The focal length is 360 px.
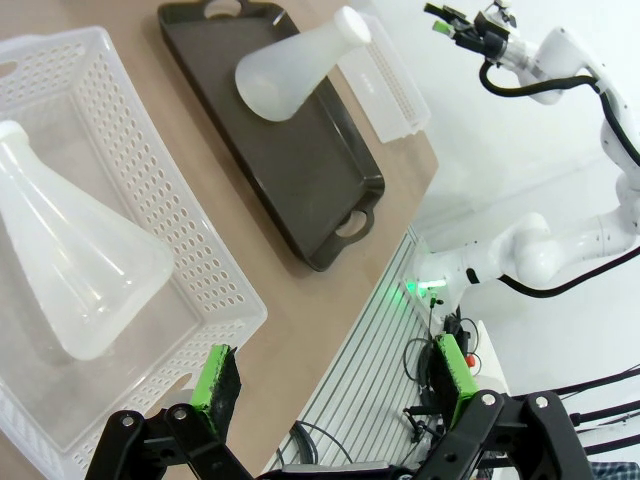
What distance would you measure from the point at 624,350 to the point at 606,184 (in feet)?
2.96

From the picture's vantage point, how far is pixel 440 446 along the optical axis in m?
0.08

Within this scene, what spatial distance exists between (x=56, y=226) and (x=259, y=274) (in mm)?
238

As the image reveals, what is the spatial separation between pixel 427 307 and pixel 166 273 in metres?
0.87

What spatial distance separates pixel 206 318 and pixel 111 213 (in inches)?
5.60

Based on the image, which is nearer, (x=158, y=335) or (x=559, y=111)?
(x=158, y=335)

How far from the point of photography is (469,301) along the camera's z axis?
1.74 metres

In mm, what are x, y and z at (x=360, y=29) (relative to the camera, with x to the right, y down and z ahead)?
(46, -241, 357)

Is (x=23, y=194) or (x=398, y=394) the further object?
(x=398, y=394)

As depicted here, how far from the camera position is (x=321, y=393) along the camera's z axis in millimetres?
612

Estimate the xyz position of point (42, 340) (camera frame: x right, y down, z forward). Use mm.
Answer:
(-206, 72, 206)

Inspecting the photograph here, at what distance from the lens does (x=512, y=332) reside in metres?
1.68

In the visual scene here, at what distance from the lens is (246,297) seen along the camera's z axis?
284mm

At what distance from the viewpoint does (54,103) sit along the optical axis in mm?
246

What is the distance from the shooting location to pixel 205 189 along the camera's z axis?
368mm

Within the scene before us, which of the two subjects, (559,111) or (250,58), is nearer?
(250,58)

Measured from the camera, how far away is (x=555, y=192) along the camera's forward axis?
142.7 cm
